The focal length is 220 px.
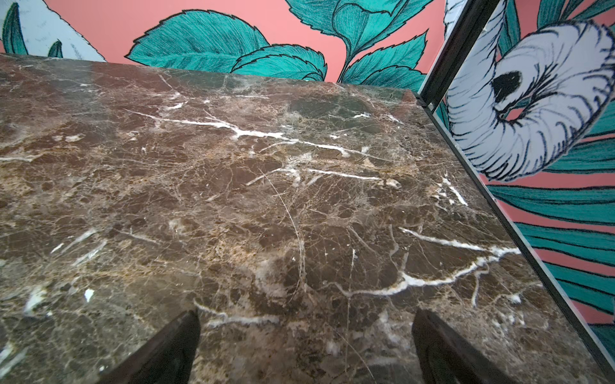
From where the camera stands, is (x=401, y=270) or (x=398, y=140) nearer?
(x=401, y=270)

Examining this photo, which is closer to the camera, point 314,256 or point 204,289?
point 204,289

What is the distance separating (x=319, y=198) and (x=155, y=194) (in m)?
0.155

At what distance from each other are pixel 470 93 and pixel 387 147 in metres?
0.209

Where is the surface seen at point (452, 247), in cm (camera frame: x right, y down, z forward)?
(13.8, 4.3, 20.2)

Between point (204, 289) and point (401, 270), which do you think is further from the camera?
point (401, 270)

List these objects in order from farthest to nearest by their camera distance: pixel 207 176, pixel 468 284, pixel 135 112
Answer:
pixel 135 112, pixel 207 176, pixel 468 284

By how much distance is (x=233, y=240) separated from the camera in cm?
18.2

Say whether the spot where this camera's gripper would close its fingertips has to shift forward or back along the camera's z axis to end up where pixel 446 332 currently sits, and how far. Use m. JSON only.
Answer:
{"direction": "back", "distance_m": 0.021}

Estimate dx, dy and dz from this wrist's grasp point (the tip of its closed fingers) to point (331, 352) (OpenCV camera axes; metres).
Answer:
(0.019, 0.044, 0.048)

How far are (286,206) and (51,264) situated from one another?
17.8 centimetres

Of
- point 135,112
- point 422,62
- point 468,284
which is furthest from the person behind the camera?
point 422,62

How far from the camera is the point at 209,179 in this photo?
8.55 inches

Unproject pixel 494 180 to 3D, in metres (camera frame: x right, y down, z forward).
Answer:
(0.274, -0.025, 0.311)

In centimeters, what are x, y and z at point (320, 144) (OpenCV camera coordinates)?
(2.0, -6.3, 27.0)

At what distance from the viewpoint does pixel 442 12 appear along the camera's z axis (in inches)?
13.41

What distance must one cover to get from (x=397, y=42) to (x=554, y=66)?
8.15 inches

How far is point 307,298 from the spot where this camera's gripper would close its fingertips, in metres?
0.069

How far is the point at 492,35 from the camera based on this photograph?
323 millimetres

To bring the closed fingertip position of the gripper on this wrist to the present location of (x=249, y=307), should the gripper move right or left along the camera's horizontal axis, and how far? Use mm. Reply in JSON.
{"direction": "left", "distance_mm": 39}

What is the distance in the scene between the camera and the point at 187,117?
0.272m

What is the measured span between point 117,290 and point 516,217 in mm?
428

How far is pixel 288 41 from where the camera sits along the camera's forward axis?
1.182 feet

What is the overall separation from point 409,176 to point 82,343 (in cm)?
30.6

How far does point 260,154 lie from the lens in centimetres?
24.7

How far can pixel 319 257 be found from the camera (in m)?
0.181

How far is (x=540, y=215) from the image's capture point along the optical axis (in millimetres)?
254
